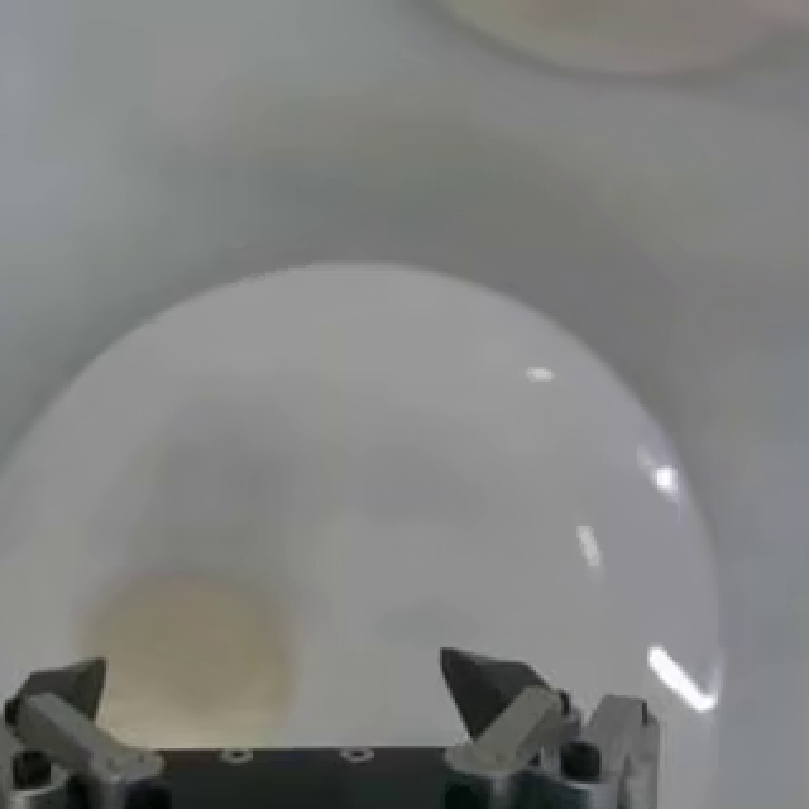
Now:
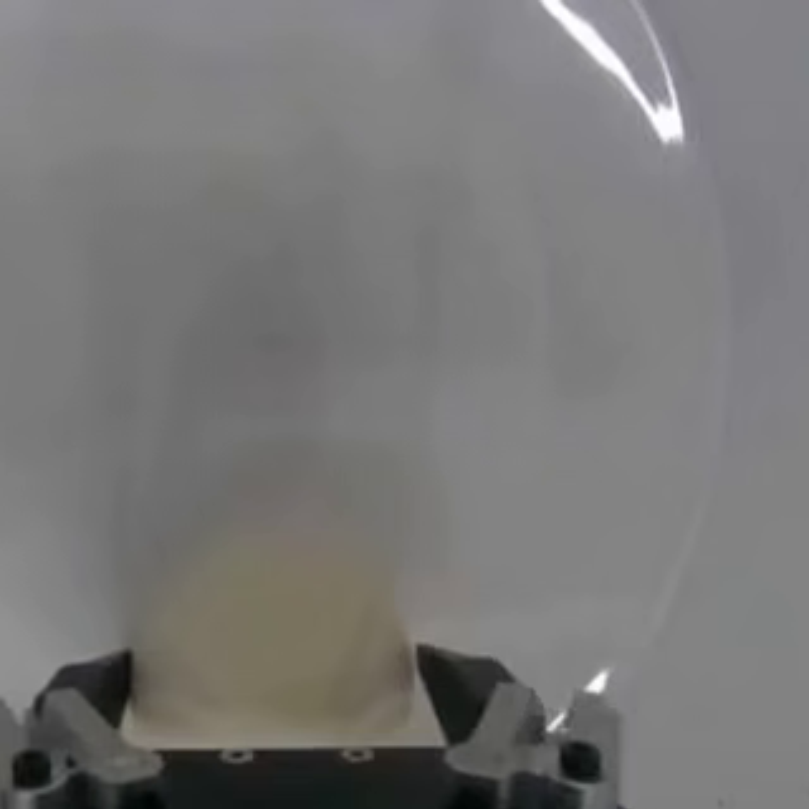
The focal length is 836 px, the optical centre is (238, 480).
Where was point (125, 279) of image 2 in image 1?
[322, 609]
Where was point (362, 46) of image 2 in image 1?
[501, 488]
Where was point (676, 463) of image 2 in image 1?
[664, 794]
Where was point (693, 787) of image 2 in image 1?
out of view
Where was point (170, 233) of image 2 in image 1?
[356, 585]
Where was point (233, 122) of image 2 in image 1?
[410, 523]
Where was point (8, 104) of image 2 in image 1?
[277, 495]
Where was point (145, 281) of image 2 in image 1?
[334, 612]
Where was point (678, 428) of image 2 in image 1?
[670, 770]
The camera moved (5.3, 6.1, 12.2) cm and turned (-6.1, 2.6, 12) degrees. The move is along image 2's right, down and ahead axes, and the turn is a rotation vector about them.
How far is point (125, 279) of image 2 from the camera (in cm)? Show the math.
Same point in image 1: (322, 609)
Lens distortion: small
With the camera's turn undone = (322, 609) rotated by (6.1, -2.6, -12) degrees = (299, 503)
Parallax in y = 503 - 279 = 224 px
Pixels from centre = 503 - 480 = 23 px
Depth = (focal length · move down - pixels from centre · move ahead) / parallax = (836 · 6.1 - 23 · 12.2) / 224 = (5099.6 - 280.6) / 224 = 4819 / 224 = 21.5 cm
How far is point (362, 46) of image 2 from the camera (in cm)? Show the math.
Same point in image 1: (501, 488)
Lens distortion: small
With the camera's turn undone = (501, 488) rotated by (6.1, -2.6, -12) degrees = (449, 349)
Parallax in y = 349 - 46 = 303 px
Pixels from centre = 349 - 480 = -131 px
Depth = (focal length · move down - pixels from centre · move ahead) / parallax = (836 · 6.1 - (-131) · 12.2) / 303 = (5099.6 - (-1598.2)) / 303 = 6697.8 / 303 = 22.1 cm
